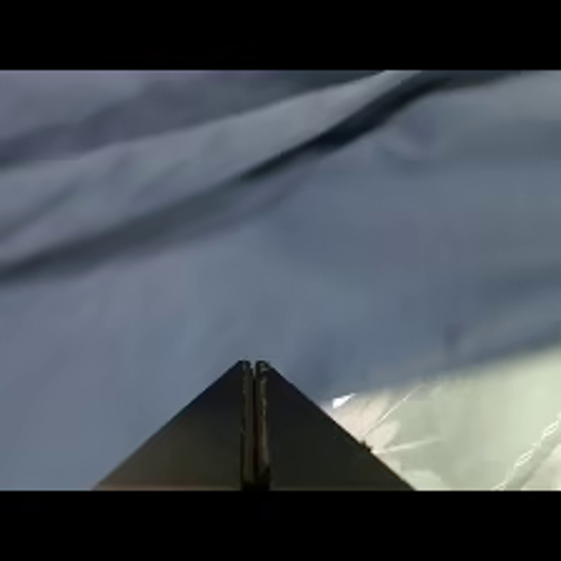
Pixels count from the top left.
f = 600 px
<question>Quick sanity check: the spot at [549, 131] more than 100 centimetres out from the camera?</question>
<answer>no</answer>
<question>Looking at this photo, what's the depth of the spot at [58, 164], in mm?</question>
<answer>Measured from the camera, the spot at [58, 164] is 233 millimetres away.</answer>
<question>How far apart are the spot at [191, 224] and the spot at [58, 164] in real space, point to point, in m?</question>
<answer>Straight-line distance, the spot at [191, 224] to the spot at [58, 164]: 0.062 metres.</answer>
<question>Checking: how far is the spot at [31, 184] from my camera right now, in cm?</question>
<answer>In this image, the depth of the spot at [31, 184] is roughly 22.8 centimetres.</answer>
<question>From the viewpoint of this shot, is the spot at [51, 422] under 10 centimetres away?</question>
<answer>no</answer>
